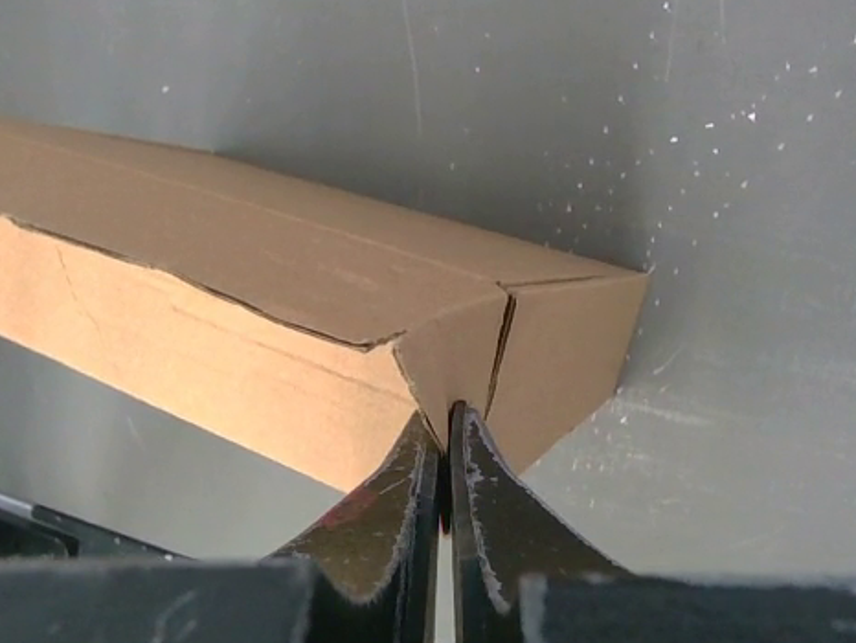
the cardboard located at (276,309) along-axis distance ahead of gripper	1 inch
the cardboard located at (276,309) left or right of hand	left
